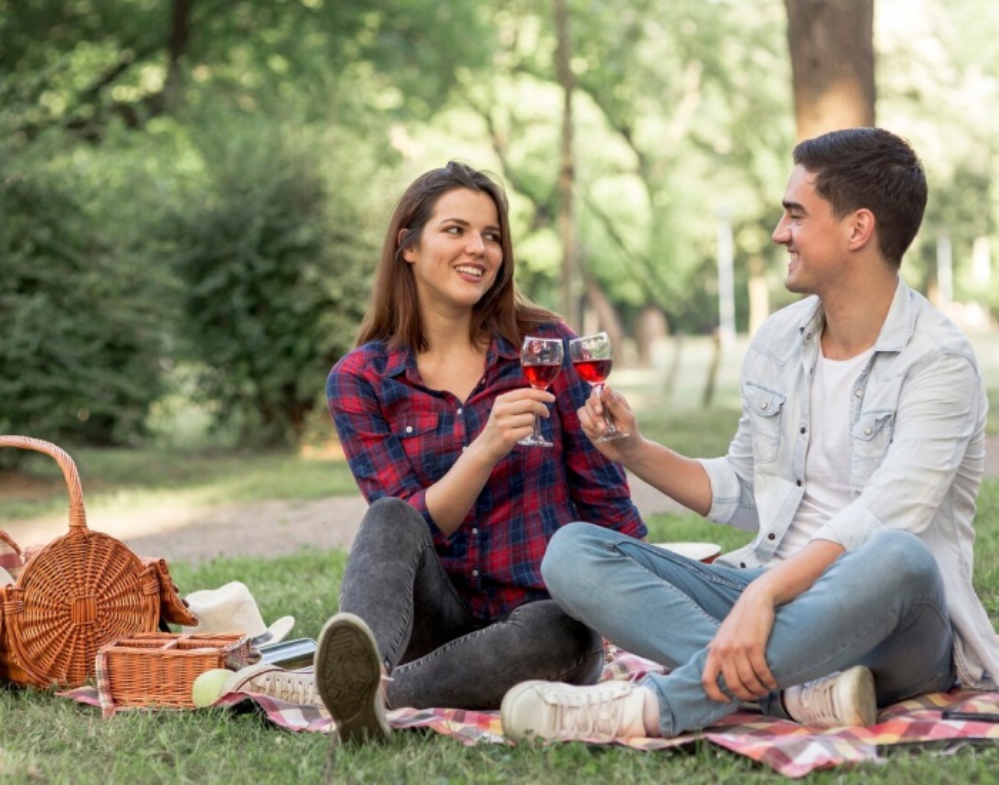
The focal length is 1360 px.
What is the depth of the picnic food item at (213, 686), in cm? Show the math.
Opposite edges: (223, 668), (196, 708)
Actual size ≈ 14.4 cm
Size in the image = sqrt((223 - 196)^2 + (708 - 668)^2) = 48 px
Depth = focal length * actual size / size in the image = 1360 * 14.4 / 48 = 408.0 cm
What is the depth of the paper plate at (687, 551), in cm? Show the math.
Opposite edges: (653, 544), (721, 547)
Actual size ≈ 24.8 cm
Size in the image = sqrt((721 - 653)^2 + (547 - 544)^2) = 68 px
Depth = focal length * actual size / size in the image = 1360 * 24.8 / 68 = 496.0 cm
